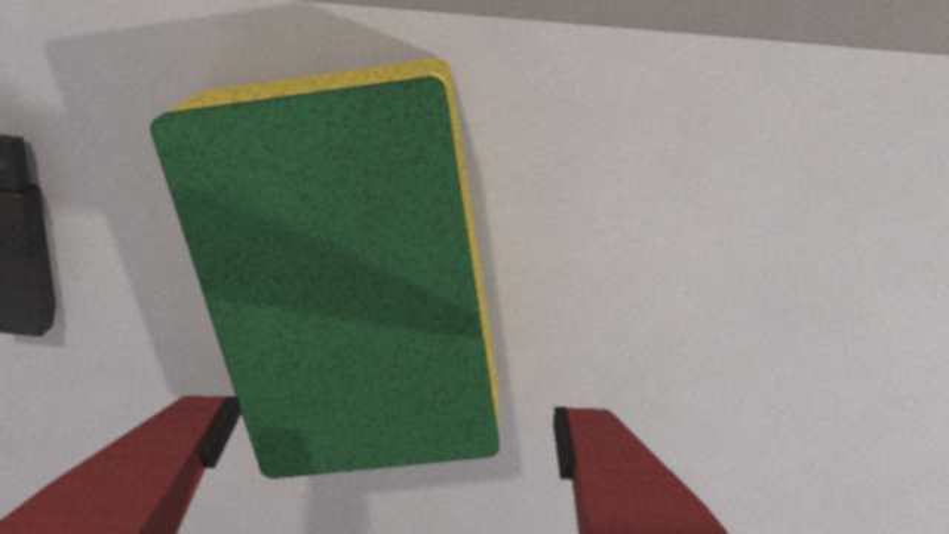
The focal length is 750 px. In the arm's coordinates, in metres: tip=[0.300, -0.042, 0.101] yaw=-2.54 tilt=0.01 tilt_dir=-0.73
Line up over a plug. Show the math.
Plug: pixel (22, 248)
Where the gripper would land: (408, 349)
Gap right in the picture ≈ -0.093 m
Gap up in the picture ≈ 0.013 m
Picture right, in the arm's axes = (cos(yaw), sin(yaw)) = (cos(-2.54), sin(-2.54)) = (-0.824, -0.566)
Picture up, in the arm's axes = (-sin(yaw), cos(yaw)) = (0.566, -0.824)
Move = gap right * picture right + gap up * picture up = -0.093 * (-0.824, -0.566) + 0.013 * (0.566, -0.824) = (0.084, 0.042) m
New position = tip + move = (0.300, -0.042) + (0.084, 0.042) = (0.384, 0.000) m
Length of the move = sqrt(0.084^2 + 0.042^2) = 0.094 m
Lined up before the move (within 0.02 m)? 0.094 >= 0.02, so no
